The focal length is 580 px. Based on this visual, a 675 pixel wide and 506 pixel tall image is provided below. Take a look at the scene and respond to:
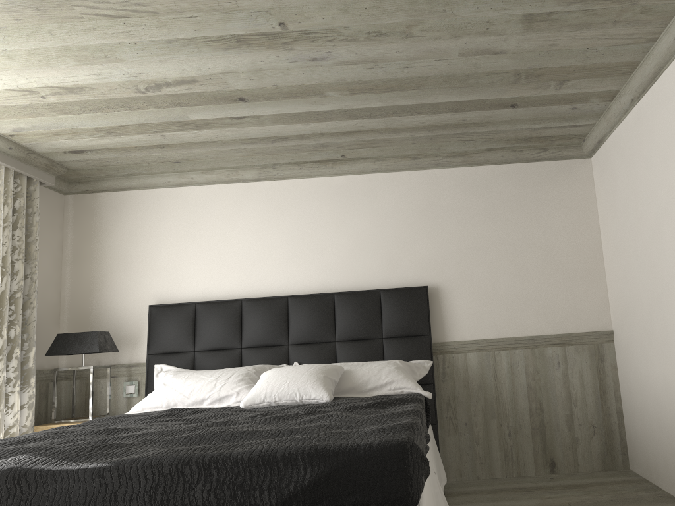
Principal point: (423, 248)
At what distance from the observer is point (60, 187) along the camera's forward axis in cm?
509

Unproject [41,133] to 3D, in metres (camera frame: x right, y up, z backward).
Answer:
(-2.72, 0.82, -4.09)

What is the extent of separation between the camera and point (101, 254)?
514cm

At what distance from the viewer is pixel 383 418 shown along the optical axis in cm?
275

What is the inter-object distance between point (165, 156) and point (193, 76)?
150 centimetres

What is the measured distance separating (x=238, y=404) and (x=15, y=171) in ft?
8.32

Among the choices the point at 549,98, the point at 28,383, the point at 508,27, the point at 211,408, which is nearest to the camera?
the point at 508,27

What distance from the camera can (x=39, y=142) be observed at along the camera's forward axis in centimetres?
425

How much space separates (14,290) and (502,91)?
154 inches

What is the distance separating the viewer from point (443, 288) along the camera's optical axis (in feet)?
16.5

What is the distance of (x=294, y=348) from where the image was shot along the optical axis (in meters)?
4.84

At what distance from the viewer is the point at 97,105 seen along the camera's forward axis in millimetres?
3727

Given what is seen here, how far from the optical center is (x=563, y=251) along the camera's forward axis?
5.08 meters

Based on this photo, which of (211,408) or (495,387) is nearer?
(211,408)

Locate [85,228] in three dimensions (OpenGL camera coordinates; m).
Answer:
(-3.04, 0.18, -5.18)

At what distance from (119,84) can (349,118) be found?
148cm

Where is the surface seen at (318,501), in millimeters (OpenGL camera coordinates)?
(-370, -882, -2007)

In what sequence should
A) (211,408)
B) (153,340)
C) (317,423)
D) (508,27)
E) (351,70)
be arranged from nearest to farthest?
(317,423)
(508,27)
(351,70)
(211,408)
(153,340)

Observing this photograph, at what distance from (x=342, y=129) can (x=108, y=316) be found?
2.69 metres

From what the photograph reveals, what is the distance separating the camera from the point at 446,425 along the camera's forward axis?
4844 mm

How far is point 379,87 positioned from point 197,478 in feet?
8.46

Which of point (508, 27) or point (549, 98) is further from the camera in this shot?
point (549, 98)

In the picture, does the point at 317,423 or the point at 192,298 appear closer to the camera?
the point at 317,423
